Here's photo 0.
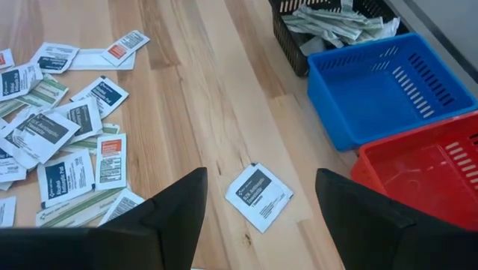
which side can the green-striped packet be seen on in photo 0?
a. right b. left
b
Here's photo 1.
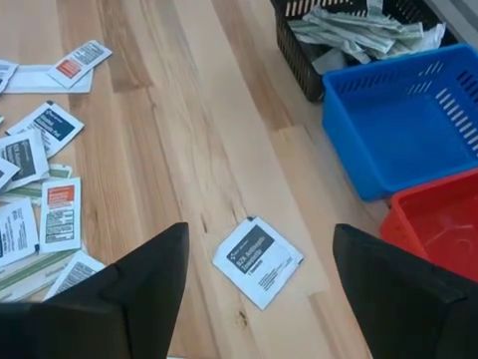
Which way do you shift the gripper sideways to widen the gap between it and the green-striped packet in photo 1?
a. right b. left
a
